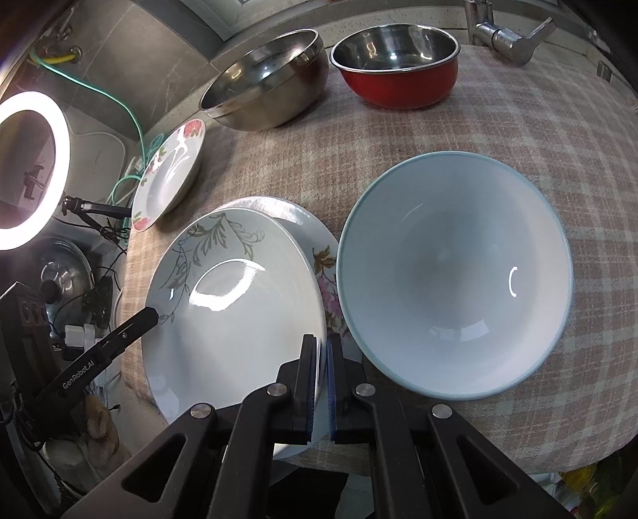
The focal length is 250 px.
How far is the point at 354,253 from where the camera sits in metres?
0.109

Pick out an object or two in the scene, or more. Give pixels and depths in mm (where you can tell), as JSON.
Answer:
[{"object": "red bowl", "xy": [395, 68]}, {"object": "pale blue bowl", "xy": [455, 280], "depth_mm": 116}, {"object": "steel bowl", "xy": [267, 92], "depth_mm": 156}]

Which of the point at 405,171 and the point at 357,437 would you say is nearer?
the point at 357,437

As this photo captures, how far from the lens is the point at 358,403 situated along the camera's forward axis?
0.075 metres

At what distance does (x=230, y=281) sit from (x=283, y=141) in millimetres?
148

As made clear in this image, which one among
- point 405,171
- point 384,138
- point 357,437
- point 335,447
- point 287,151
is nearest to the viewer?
point 357,437

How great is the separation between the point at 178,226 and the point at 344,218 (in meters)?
0.216

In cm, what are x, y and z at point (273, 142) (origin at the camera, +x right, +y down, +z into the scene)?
(-4.9, -13.9, 22.4)

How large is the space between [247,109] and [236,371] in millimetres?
215

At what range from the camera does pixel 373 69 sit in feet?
0.540

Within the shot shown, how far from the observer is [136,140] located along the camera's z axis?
471mm

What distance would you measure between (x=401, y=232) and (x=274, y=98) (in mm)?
160

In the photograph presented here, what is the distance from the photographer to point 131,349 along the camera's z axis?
0.939ft

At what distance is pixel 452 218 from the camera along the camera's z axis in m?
0.111

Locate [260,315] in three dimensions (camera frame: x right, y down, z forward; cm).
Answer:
(-4.2, 2.6, 16.7)

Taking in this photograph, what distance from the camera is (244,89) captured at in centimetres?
21.9

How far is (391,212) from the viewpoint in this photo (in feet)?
0.365

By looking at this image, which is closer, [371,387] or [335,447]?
[371,387]
